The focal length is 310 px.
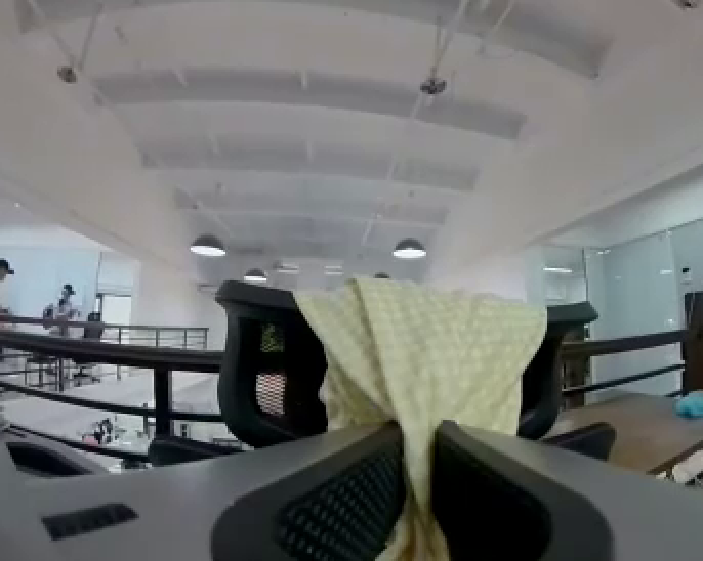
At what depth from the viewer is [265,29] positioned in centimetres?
248.4

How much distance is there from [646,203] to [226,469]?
356.2cm

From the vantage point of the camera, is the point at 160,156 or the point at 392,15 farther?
the point at 160,156

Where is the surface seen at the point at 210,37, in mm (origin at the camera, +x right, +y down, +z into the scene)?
(-1504, -2327, 2568)

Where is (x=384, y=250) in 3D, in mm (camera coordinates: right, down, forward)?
(700, -649, 6724)

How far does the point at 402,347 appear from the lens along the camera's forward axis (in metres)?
0.117

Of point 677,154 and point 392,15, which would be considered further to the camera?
point 392,15

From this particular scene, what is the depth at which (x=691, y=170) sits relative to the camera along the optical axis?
135.8 cm

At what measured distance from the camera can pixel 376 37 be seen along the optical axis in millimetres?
2476

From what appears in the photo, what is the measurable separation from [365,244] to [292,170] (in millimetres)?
2543

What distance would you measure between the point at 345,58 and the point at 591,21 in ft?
7.759

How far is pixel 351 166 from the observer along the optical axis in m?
4.572

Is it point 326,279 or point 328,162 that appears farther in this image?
point 326,279

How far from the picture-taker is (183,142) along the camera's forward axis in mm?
4146

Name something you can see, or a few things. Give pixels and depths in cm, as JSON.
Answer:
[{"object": "chair", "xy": [265, 355], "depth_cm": 26.4}]

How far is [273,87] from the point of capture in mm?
3270

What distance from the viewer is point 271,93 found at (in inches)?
130.62

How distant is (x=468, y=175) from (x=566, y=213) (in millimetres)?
2140
